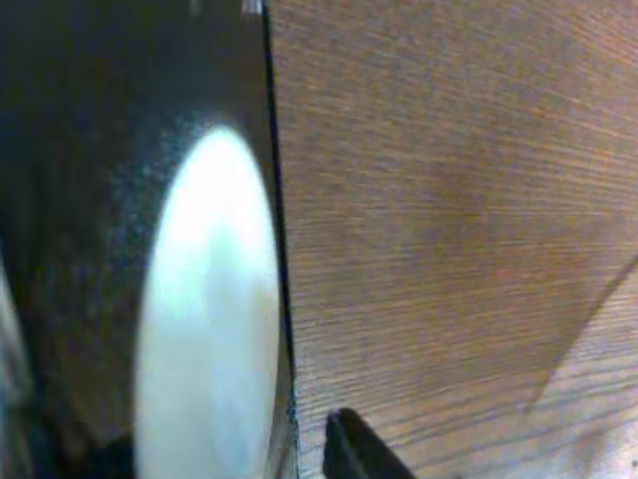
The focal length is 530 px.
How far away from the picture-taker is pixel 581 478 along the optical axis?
238 millimetres

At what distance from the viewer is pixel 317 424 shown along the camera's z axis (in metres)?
0.13

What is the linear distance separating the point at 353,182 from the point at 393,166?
0.01 m

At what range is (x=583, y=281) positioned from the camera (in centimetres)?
19.0

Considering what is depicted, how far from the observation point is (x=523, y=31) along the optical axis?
0.14 meters

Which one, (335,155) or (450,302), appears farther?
(450,302)

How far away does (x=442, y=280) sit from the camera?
142mm

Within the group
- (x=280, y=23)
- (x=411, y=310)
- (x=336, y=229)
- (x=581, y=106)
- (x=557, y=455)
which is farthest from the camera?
(x=557, y=455)

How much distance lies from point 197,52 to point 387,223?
6.1cm

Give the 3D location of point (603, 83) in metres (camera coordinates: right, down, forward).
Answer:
(0.083, -0.046, 0.165)

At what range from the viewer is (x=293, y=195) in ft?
0.35

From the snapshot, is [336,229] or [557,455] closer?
[336,229]

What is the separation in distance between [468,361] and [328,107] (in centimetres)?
9.3

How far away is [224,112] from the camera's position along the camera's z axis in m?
0.09

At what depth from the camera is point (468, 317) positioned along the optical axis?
15.4 cm

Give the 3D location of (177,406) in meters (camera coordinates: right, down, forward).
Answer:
(-0.025, 0.030, 0.092)

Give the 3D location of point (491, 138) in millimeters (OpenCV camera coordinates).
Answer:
(43, -26, 140)

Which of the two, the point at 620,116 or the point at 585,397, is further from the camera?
the point at 585,397

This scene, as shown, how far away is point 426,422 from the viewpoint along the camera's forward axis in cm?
15.5

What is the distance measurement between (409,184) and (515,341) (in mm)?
78

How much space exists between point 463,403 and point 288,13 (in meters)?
0.12

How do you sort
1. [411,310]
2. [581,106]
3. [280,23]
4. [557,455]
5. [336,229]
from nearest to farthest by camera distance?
[280,23] < [336,229] < [411,310] < [581,106] < [557,455]

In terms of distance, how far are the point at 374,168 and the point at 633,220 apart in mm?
131
